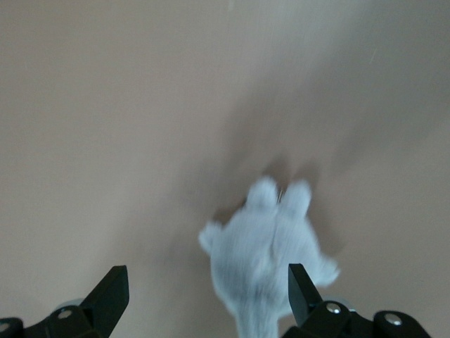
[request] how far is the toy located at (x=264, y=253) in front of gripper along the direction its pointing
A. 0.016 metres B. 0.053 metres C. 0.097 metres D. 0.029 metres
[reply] B
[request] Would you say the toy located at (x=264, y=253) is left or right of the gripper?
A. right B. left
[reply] A
